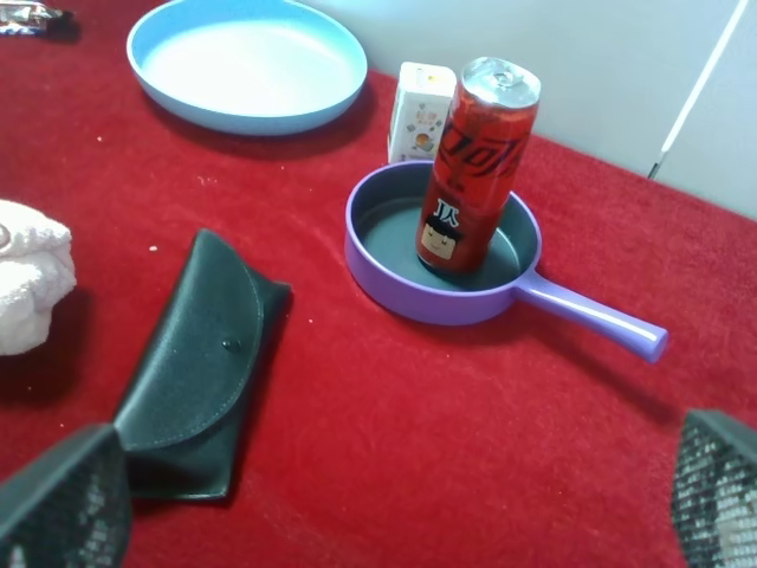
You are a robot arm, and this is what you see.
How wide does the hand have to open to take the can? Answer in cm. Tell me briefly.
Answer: It's about 5.2 centimetres across.
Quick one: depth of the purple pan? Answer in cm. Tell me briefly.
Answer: Maybe 48.0 centimetres.
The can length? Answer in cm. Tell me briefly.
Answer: My estimate is 15.8 centimetres.
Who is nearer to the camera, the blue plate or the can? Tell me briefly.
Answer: The can sits closer.
